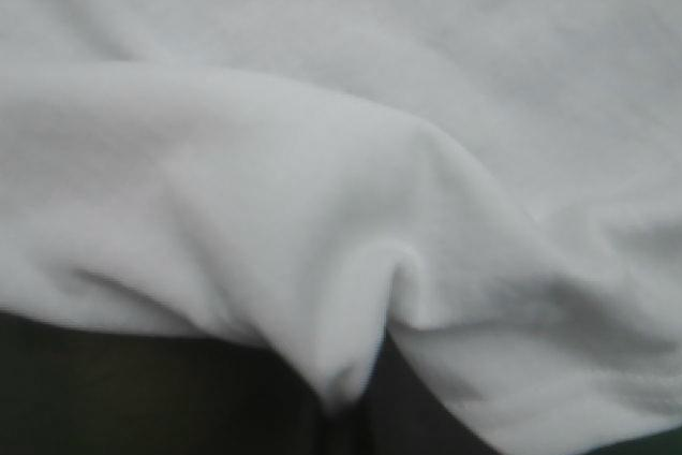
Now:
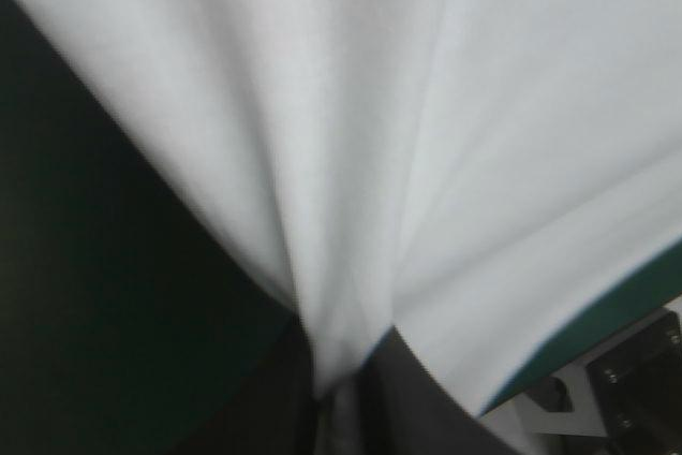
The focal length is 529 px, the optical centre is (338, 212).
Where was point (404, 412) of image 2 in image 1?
on the gripper
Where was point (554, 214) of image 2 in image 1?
out of view
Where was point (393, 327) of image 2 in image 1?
on the gripper
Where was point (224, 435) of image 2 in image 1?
on the gripper
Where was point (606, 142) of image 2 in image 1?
out of view
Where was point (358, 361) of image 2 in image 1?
moved
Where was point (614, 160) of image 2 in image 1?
out of view
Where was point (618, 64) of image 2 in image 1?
out of view
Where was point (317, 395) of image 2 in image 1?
on the gripper
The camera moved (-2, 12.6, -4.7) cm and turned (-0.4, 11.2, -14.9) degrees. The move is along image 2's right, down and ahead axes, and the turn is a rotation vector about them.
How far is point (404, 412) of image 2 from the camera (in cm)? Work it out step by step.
Same point in image 1: it moves with the camera, so can't triangulate
Depth by eye ≈ 7.8 cm
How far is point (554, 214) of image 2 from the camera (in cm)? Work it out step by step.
Same point in image 1: out of view, so can't triangulate
Depth by eye ≈ 19.3 cm
